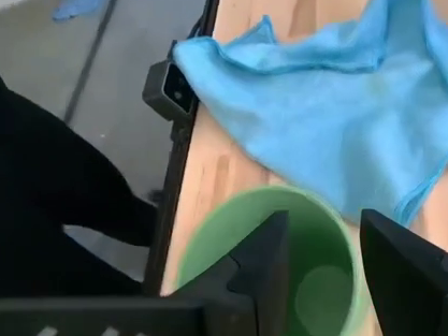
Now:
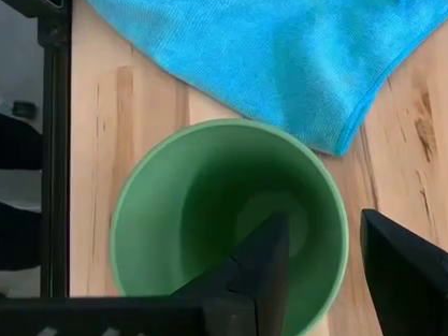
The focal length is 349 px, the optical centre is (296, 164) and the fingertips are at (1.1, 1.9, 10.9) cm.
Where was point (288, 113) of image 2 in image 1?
[348, 195]
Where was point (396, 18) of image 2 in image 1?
out of view
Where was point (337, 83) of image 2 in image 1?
[394, 169]
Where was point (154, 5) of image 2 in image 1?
[250, 109]
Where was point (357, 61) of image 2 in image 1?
[416, 152]
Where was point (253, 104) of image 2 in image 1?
[320, 187]
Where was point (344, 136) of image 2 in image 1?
[397, 216]
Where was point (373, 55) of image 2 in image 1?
[431, 146]
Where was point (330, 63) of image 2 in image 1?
[389, 153]
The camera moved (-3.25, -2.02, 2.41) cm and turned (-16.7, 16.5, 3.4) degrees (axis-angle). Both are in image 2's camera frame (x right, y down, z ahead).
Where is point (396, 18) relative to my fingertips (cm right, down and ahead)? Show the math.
In image 1: out of view, so can't triangulate
Depth by eye ~ 24.7 cm
Right of the camera = (x - centre x) * depth / focal length = (396 - 296) * 24.7 / 349 = 7.1 cm
Down from the camera = (y - centre y) * depth / focal length = (18 - 164) * 24.7 / 349 = -10.3 cm
Offset = (right, down, depth) - fingertips = (7.1, -10.3, 24.7) - (1.1, 1.9, 10.9) = (6.0, -12.2, 13.8) cm
Between the fingers? no
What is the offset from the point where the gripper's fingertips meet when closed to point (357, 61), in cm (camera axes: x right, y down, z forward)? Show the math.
In image 1: (416, 152)
Lens distortion: small
With the camera's turn undone = (416, 152) rotated by (16.7, -16.5, -3.4) degrees = (310, 45)
Shift in x = 310 - 357 = -47 px
Pixels from centre = 310 - 296 = 14 px
Depth = (focal length * move right - pixels from centre * move ahead) / shift = (349 * (-3.25) - 14 * 2.41) / (-47) = (-1134.25 - 33.74) / (-47) = -1167.99 / (-47) = 24.9 cm
Right of the camera = (x - centre x) * depth / focal length = (357 - 296) * 24.9 / 349 = 4.4 cm
Down from the camera = (y - centre y) * depth / focal length = (61 - 164) * 24.9 / 349 = -7.3 cm
Offset = (right, down, depth) - fingertips = (4.4, -7.3, 24.9) - (1.1, 1.9, 10.9) = (3.3, -9.2, 14.0) cm
Between the fingers? no
